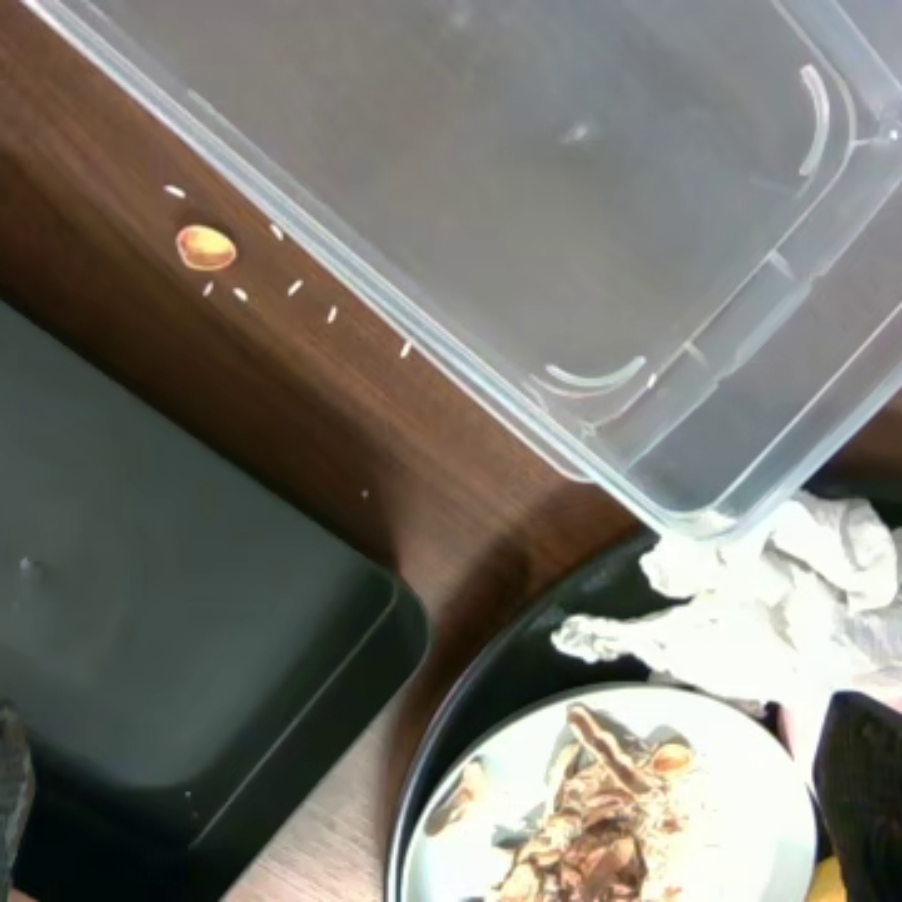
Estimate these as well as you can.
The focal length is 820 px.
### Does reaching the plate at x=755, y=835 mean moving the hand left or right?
right

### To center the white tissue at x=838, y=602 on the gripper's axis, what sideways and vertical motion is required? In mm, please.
right by 159 / down by 120

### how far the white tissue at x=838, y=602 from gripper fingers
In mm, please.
274

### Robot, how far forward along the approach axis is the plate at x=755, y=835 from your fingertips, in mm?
182

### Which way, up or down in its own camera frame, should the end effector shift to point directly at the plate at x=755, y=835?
down

